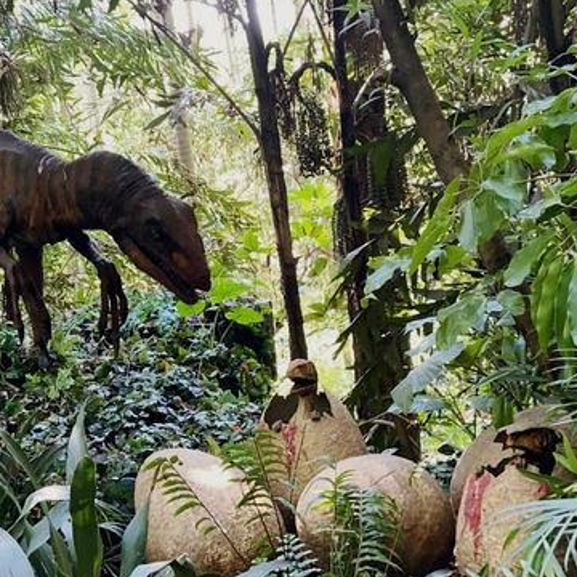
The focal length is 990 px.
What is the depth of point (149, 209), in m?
4.54
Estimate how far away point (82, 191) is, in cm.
465.9
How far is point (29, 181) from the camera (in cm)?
479.0
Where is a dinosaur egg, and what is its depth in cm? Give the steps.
Position in the image: (515, 486)
Edge pixels: (486, 576), (547, 409)
Apparent size = √((547 - 486)² + (576 - 409)²) = 178 px
Real size ≈ 66.2 cm
Depth = focal length × real size / apparent size = 990 × 66.2 / 178 = 368.2 cm
